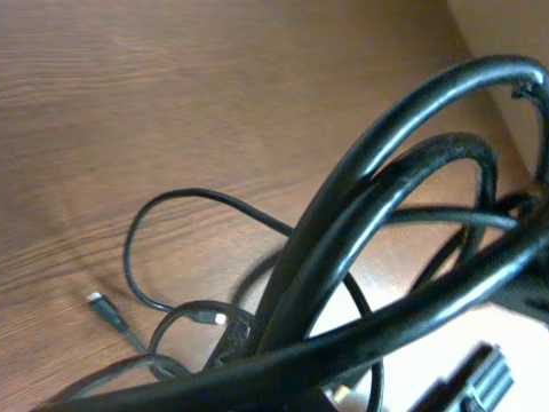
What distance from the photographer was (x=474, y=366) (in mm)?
523

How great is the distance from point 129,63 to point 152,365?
0.306 metres

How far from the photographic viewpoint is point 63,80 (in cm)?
35.3

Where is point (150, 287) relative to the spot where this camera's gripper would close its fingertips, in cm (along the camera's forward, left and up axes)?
(24.9, 11.3, -4.3)

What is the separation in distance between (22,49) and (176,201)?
202 mm

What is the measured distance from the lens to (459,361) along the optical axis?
52.5 cm

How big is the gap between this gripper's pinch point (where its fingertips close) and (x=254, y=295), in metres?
0.306

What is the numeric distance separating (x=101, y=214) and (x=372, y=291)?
333mm

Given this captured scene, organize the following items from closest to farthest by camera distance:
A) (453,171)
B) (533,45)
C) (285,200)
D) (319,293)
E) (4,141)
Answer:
(319,293), (4,141), (285,200), (453,171), (533,45)

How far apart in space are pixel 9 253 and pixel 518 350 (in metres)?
0.705

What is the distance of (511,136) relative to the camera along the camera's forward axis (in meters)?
0.768

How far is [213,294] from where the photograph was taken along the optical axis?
373mm

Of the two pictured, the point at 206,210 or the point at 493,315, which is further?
the point at 493,315

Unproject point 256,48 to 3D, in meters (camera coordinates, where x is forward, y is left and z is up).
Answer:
(0.487, 0.024, 0.207)

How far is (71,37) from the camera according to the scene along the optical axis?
1.207 feet

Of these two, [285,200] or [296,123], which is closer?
[285,200]

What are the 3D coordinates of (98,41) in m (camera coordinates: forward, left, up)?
(0.381, 0.184, 0.172)

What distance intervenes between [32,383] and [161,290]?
121 mm

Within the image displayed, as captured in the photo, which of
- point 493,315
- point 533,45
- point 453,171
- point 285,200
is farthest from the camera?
point 533,45

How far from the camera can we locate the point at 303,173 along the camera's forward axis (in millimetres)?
472

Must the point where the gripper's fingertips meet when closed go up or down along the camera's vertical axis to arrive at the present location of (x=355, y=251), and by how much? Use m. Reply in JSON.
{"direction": "up", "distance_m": 0.025}

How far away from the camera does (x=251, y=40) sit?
48.6 centimetres

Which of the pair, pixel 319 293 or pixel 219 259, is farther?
pixel 219 259

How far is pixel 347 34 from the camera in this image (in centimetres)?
59.1

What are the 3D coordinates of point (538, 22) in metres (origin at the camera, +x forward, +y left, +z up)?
(0.684, -0.481, 0.335)

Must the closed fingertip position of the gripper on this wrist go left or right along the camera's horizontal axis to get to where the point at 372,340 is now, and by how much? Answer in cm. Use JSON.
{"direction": "right", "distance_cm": 2.1}

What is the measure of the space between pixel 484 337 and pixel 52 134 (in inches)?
24.79
